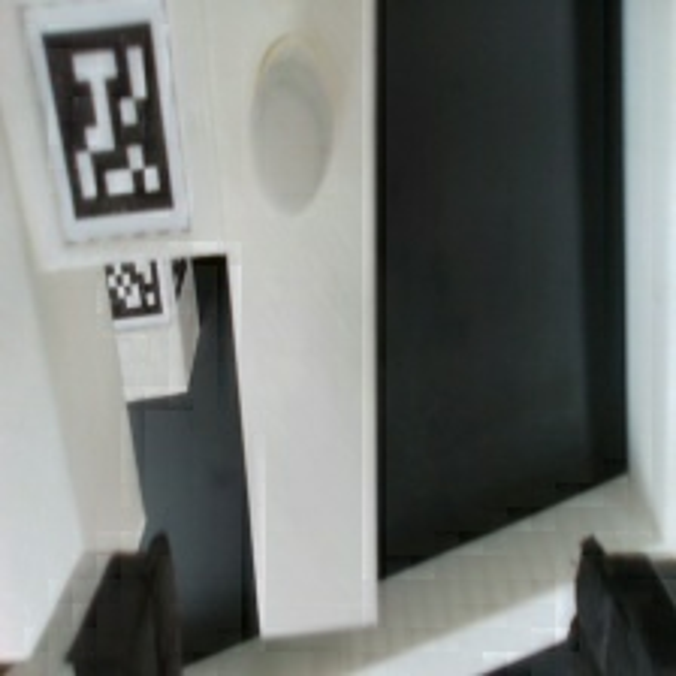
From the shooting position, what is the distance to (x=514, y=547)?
0.240 meters

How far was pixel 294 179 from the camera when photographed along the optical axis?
0.079 m

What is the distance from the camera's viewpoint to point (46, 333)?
103 millimetres

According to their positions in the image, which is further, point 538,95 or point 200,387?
point 200,387

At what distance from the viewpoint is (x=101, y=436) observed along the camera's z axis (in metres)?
0.127

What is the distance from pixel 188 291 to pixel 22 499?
0.295ft

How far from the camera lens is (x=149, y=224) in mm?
96

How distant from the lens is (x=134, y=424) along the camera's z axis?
22.5 centimetres

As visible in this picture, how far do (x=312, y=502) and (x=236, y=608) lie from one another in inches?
6.34

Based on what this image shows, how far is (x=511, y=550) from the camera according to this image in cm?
24.0

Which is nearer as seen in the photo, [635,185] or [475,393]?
[635,185]

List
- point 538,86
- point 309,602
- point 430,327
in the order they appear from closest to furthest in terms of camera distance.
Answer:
point 309,602
point 538,86
point 430,327

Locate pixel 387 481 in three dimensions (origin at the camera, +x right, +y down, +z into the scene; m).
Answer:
(0.023, 0.042, 0.238)

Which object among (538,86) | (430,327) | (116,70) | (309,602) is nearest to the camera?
(116,70)

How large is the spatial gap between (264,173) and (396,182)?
0.416 feet

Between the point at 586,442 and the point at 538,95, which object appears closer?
the point at 538,95

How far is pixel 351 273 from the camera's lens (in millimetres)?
99

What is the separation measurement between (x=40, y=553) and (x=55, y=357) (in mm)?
32

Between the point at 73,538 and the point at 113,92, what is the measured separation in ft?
0.212

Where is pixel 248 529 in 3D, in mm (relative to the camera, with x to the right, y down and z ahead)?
(-48, 57, 243)

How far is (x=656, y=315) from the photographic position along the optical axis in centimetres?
19.7

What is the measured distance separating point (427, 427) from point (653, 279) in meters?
0.100

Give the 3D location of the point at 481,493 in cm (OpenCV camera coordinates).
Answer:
(7.0, 4.6, 24.3)
